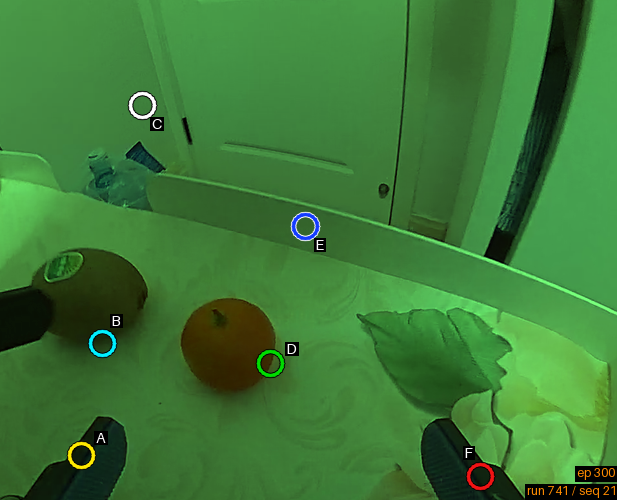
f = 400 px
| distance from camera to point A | 7 cm |
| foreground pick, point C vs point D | point D |
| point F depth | 8 cm |
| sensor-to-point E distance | 19 cm |
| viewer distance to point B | 17 cm |
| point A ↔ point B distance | 11 cm |
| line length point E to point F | 14 cm |
